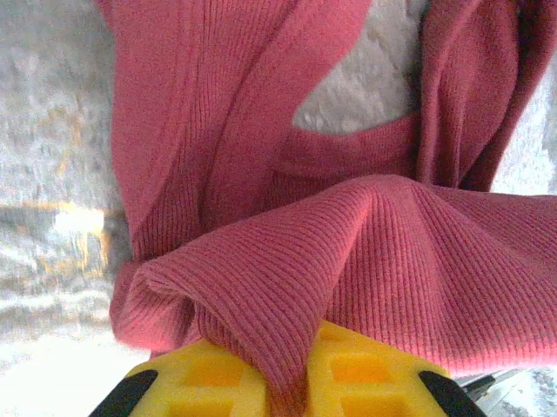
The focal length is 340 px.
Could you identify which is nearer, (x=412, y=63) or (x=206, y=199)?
(x=206, y=199)

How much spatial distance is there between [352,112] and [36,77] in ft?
0.35

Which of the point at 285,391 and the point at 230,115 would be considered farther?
the point at 230,115

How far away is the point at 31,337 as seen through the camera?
0.13 metres

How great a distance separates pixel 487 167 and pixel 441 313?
0.11 m

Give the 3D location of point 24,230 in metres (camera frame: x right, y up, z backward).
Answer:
(-0.084, -0.007, -0.110)

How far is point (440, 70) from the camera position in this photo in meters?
0.14

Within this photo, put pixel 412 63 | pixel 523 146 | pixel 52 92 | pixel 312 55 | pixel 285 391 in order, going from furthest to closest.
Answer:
pixel 523 146, pixel 412 63, pixel 312 55, pixel 52 92, pixel 285 391

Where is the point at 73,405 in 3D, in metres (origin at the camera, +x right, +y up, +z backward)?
(-0.103, -0.097, -0.167)

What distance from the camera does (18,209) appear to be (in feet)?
0.35

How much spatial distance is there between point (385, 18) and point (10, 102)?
0.399 ft

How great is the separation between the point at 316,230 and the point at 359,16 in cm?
8.0

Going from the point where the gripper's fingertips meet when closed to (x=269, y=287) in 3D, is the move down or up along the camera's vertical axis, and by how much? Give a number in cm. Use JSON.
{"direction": "up", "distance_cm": 1.9}

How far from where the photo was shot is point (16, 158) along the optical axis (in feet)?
0.32

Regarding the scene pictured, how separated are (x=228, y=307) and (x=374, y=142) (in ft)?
0.36

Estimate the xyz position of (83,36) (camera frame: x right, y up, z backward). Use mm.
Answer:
(-52, 45, -89)

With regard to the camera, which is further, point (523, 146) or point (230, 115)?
point (523, 146)

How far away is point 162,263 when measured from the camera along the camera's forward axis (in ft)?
0.26

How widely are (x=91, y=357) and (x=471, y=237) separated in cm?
16.5

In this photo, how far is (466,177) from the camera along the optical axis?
177 mm

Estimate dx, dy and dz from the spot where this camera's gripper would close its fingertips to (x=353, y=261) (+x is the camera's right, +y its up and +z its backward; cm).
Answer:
(1.9, 2.0, -0.3)

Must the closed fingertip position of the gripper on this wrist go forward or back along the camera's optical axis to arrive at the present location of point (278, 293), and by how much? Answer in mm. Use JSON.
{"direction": "back", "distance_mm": 22}

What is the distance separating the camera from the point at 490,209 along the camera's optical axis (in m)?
0.13

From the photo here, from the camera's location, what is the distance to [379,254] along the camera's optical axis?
0.314ft

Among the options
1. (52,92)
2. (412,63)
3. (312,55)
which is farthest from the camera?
(412,63)

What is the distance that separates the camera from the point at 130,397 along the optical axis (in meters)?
0.06

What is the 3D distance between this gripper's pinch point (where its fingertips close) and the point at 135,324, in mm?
45
